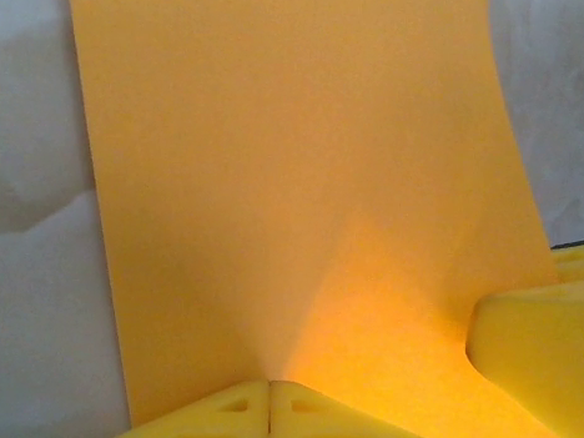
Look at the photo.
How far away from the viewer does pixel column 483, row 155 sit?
Around 127 mm
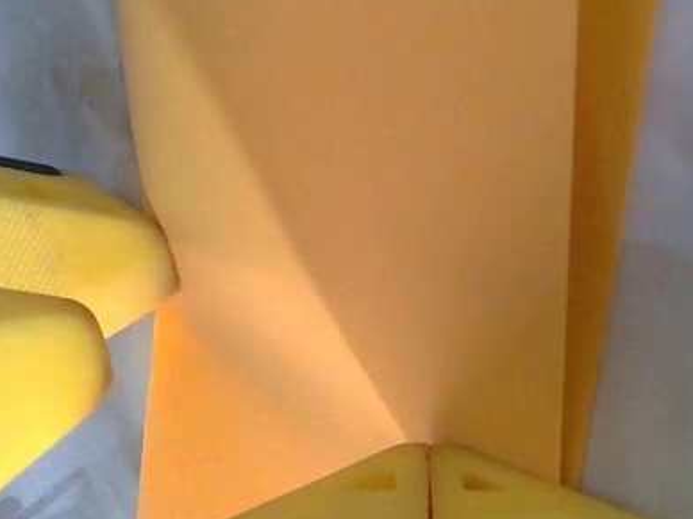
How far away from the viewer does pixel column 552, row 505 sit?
Around 73 mm
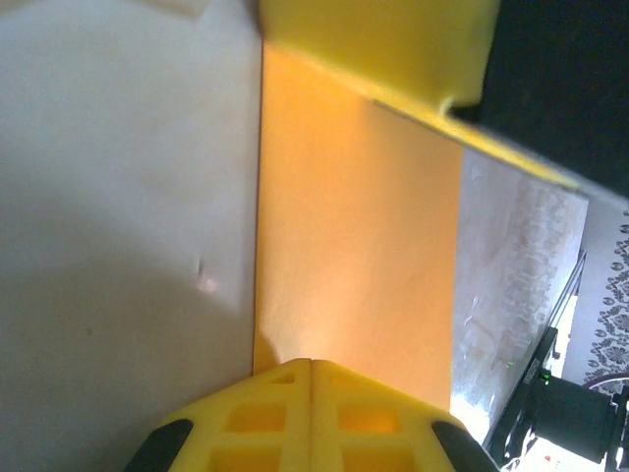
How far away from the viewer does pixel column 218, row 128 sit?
Around 66 mm
